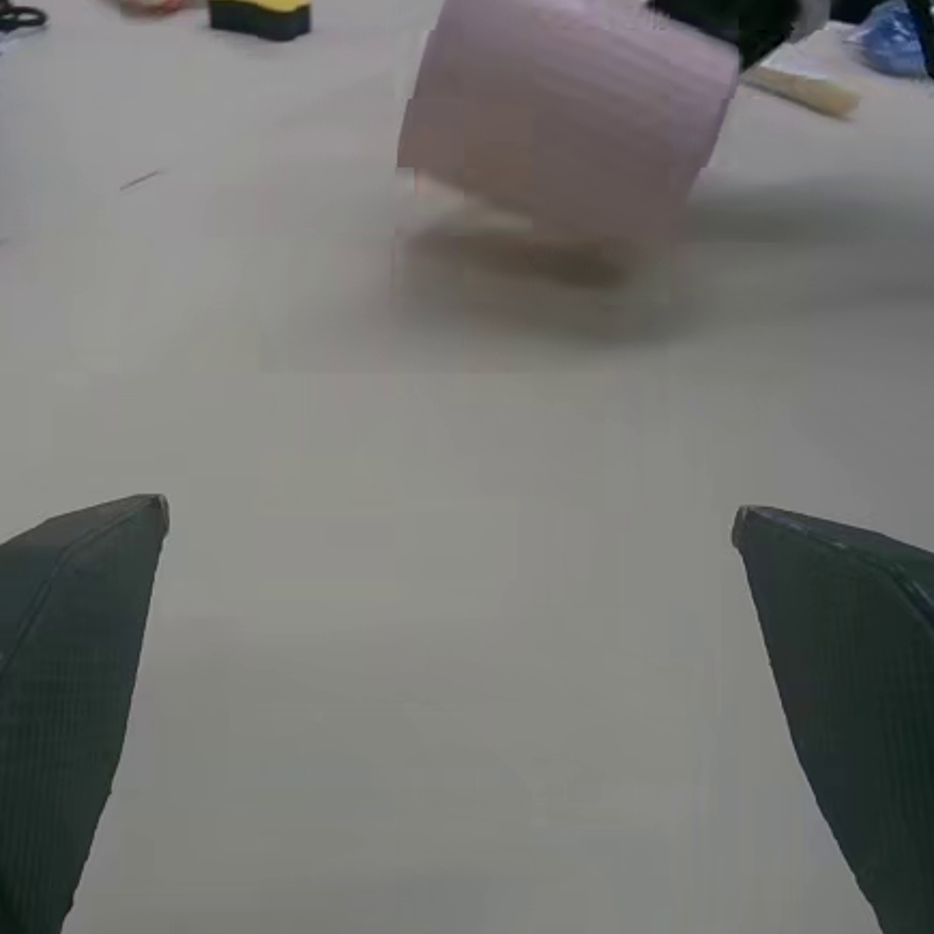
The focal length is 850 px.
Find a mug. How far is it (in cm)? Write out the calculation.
Location: (565, 108)
Opposite edges: (425, 41), (706, 158)
Apparent size = sqrt((706 - 425)**2 + (158 - 41)**2) = 304 px
True size ~ 10.0 cm
Distance = focal length * true size / apparent size = 850 * 10.0 / 304 = 28.0 cm
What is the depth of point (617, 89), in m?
0.273
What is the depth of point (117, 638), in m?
0.085
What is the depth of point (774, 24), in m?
0.305
